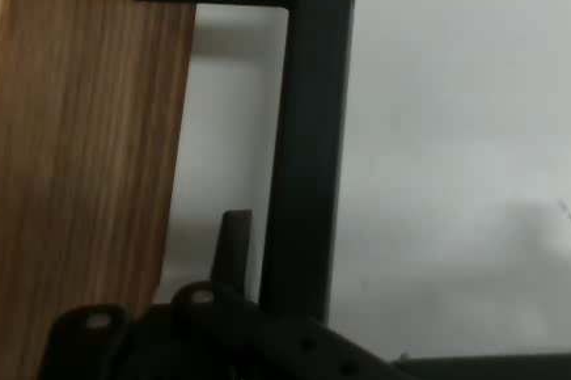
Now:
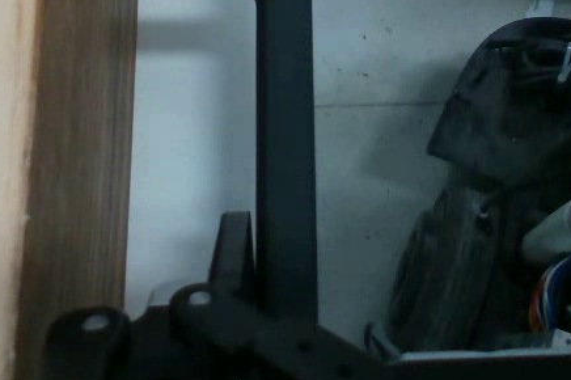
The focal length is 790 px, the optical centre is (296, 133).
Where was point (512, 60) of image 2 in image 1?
out of view
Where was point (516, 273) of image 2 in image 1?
out of view
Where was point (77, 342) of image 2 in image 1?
on the gripper
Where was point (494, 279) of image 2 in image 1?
out of view
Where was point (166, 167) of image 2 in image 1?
out of view
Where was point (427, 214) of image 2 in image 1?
out of view
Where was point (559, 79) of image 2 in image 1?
out of view
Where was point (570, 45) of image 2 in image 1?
out of view
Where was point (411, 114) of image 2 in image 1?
out of view
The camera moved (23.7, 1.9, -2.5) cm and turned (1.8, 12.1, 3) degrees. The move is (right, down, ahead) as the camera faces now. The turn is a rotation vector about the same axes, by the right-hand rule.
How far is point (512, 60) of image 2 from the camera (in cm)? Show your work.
In image 1: out of view, so can't triangulate
Depth ≈ 70.1 cm
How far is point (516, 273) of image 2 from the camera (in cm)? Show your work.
In image 1: out of view, so can't triangulate
Depth ≈ 64.9 cm
